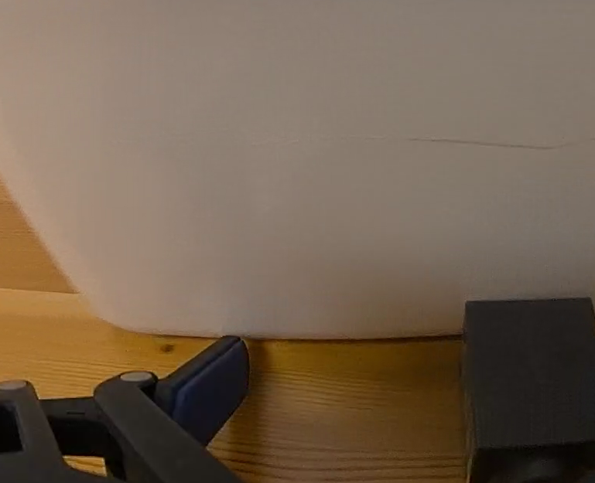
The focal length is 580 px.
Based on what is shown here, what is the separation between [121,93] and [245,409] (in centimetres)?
9.7

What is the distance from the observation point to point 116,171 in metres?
0.115

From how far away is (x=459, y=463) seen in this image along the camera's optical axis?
139 millimetres

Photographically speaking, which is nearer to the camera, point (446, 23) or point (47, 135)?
point (446, 23)

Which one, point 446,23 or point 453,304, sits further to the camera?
point 453,304

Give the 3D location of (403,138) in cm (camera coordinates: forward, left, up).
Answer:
(9.9, -1.8, 1.8)

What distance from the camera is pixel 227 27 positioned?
0.278 feet

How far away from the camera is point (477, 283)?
0.134 metres

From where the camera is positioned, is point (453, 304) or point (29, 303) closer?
point (453, 304)

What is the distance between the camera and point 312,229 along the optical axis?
0.123 meters

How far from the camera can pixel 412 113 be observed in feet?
0.309

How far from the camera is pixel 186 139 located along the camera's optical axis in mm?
105

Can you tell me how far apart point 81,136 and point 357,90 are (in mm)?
56

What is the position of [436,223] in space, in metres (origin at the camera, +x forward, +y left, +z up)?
(0.117, -0.029, 0.004)

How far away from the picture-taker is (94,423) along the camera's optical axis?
0.318 ft

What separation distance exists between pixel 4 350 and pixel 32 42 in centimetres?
13.4

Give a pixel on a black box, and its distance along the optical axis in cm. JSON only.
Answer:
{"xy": [536, 391], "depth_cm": 11.2}

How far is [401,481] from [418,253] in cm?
6.1

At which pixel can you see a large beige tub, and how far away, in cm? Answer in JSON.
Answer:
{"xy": [412, 136], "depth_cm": 9.8}
